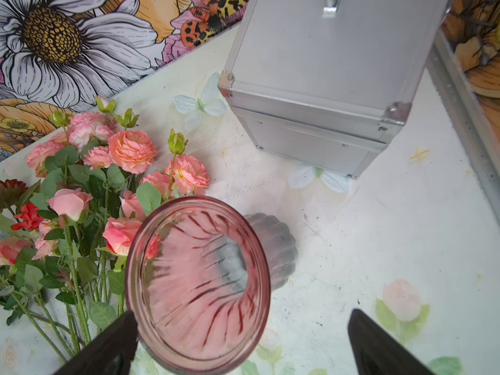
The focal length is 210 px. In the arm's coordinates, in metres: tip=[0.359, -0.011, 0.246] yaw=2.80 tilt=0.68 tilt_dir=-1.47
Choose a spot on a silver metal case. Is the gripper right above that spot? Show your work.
Silver metal case: pixel (321, 81)
Spot straight below the gripper: (256, 303)
Gap right in the picture ~ 0.040 m
Gap up in the picture ~ 0.149 m
Picture right, in the arm's axes = (cos(yaw), sin(yaw)) = (cos(2.80), sin(2.80)) = (-0.942, 0.335)
Picture up, in the arm's axes = (-sin(yaw), cos(yaw)) = (-0.335, -0.942)
Move = gap right * picture right + gap up * picture up = 0.040 * (-0.942, 0.335) + 0.149 * (-0.335, -0.942) = (-0.088, -0.127) m
New position = tip + move = (0.359, -0.011) + (-0.088, -0.127) = (0.271, -0.138) m
Length of the move = sqrt((-0.088)**2 + (-0.127)**2) = 0.155 m
Lined up (within 0.02 m)? 0.155 >= 0.02, so no
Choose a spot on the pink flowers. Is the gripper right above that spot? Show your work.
Pink flowers: pixel (130, 151)
Spot straight below the gripper: (256, 303)
Gap right in the picture ~ -0.246 m
Gap up in the picture ~ 0.154 m
Picture right, in the arm's axes = (cos(yaw), sin(yaw)) = (cos(2.80), sin(2.80)) = (-0.942, 0.335)
Picture up, in the arm's axes = (-sin(yaw), cos(yaw)) = (-0.335, -0.942)
Move = gap right * picture right + gap up * picture up = -0.246 * (-0.942, 0.335) + 0.154 * (-0.335, -0.942) = (0.180, -0.227) m
New position = tip + move = (0.359, -0.011) + (0.180, -0.227) = (0.539, -0.238) m
Length of the move = sqrt(0.180**2 + (-0.227)**2) = 0.290 m
Lined up (within 0.02 m)? 0.290 >= 0.02, so no
